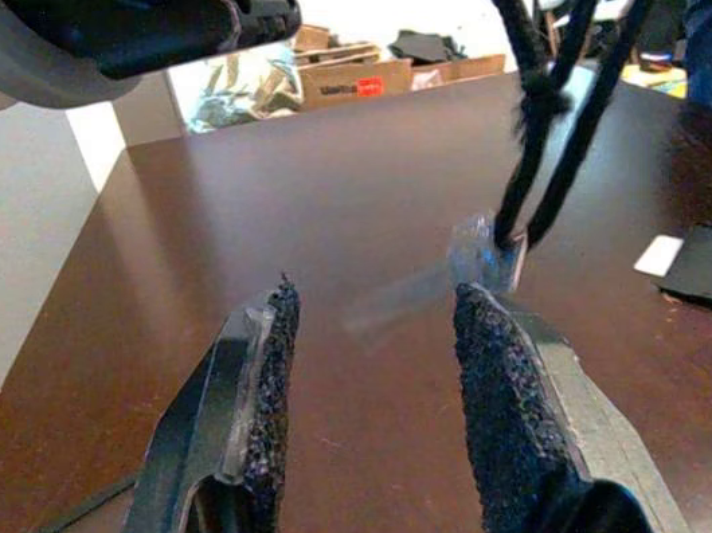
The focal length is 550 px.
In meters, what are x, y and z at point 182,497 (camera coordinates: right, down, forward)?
(-0.021, 0.027, 0.065)

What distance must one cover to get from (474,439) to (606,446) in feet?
0.09

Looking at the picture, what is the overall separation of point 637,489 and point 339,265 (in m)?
0.34

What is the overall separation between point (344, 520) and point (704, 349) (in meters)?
0.20

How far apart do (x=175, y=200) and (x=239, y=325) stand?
0.51 m

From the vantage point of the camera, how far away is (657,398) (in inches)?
10.32

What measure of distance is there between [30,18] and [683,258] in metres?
0.37

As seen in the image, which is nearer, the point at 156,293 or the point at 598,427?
the point at 598,427

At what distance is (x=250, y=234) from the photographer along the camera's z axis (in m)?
0.47

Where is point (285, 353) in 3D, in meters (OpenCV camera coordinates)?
(-0.012, 0.015, 0.094)

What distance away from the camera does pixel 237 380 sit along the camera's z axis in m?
0.08

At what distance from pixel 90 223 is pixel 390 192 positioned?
299 mm

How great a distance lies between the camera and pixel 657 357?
0.28 metres

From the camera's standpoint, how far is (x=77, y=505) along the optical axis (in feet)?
0.81

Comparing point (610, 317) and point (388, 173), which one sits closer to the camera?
point (610, 317)

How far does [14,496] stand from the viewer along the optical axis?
0.26 m

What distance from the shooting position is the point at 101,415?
0.30 meters

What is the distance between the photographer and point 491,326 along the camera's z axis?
3.71 inches

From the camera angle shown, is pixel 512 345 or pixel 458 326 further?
pixel 458 326

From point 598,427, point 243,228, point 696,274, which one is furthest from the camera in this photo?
point 243,228

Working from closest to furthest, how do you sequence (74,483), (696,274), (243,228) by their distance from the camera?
1. (74,483)
2. (696,274)
3. (243,228)

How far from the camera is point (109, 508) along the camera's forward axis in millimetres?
241

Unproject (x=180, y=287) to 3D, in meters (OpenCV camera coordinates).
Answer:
(-0.133, 0.016, 0.408)
